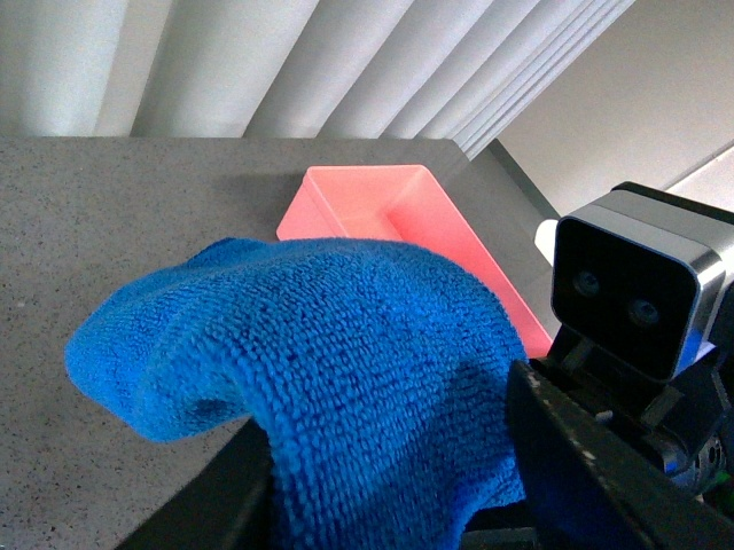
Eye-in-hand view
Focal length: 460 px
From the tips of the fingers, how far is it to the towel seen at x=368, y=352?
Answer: roughly 1.9 centimeters
